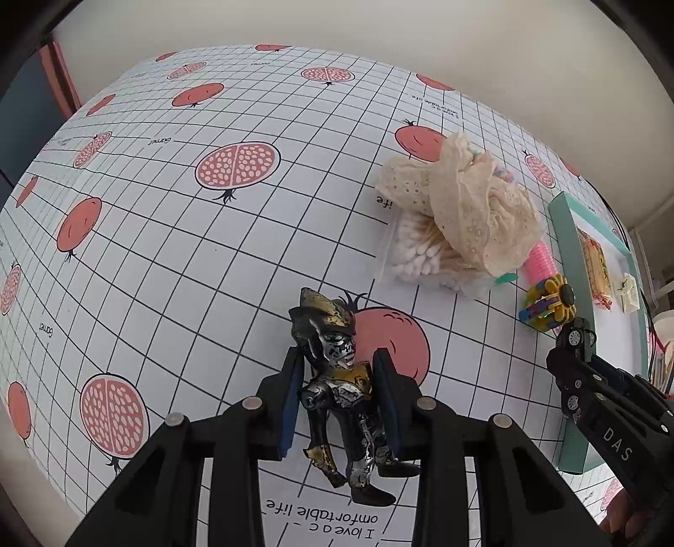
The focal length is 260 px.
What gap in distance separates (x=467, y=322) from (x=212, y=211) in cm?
18.4

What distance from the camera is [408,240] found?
5.55 inches

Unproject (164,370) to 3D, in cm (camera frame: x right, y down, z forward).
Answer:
(-9.9, 4.6, 11.9)

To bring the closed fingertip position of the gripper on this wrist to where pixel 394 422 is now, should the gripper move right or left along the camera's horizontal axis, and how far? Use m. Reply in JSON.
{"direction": "right", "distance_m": 0.018}

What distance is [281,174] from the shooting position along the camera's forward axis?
173 millimetres

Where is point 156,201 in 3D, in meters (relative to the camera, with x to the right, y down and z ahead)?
(-0.139, -0.068, 0.154)

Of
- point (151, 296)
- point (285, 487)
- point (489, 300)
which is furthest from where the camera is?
point (489, 300)

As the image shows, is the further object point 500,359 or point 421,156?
point 421,156

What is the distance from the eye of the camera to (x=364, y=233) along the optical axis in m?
0.16

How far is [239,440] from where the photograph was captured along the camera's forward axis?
5.8 cm

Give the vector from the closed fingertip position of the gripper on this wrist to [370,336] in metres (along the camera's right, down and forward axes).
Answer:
(0.018, -0.010, 0.011)

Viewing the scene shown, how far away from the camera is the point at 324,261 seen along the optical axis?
15.3cm

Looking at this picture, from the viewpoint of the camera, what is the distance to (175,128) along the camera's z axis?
0.18m

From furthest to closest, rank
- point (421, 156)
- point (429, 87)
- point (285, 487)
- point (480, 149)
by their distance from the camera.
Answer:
point (429, 87) → point (480, 149) → point (421, 156) → point (285, 487)

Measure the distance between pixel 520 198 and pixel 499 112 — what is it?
32.8 cm

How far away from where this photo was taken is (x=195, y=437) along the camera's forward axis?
2.40 inches

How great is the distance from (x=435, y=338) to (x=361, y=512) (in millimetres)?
113

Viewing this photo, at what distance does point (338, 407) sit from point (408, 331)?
0.226ft

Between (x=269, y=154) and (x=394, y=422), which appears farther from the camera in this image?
(x=269, y=154)

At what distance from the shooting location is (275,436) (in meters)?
0.07

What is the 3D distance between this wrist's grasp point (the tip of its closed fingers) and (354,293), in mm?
40

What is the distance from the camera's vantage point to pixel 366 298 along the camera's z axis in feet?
0.49

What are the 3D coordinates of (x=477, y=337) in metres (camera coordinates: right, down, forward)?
(0.091, 0.030, 0.149)

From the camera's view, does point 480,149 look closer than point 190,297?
No

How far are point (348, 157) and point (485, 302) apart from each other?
14.9cm

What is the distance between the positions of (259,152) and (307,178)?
0.05 m

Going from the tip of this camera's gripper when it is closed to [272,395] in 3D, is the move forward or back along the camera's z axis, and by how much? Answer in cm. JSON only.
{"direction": "back", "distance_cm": 4.9}
